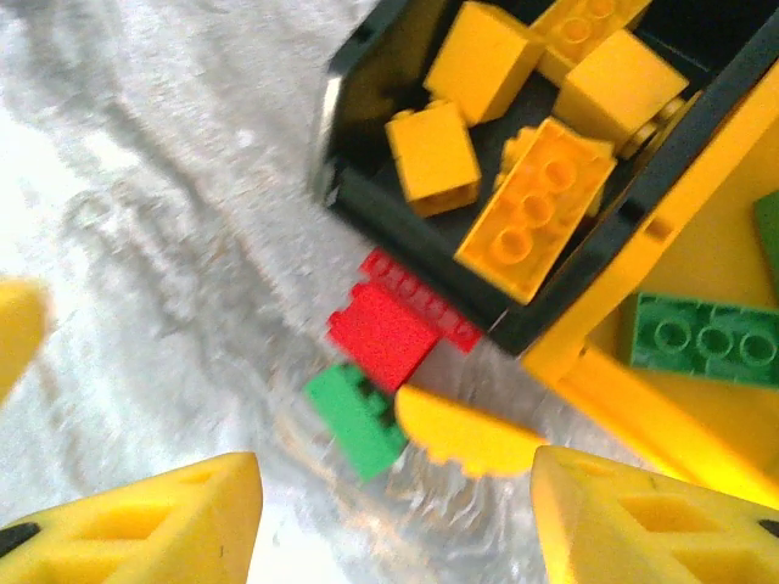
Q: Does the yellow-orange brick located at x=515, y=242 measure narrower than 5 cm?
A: Yes
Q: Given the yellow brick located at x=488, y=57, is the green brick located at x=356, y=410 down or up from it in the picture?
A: Down
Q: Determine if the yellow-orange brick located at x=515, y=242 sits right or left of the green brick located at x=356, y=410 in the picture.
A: Right
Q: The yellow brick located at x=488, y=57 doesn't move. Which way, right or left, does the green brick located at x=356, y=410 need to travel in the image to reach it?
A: Right
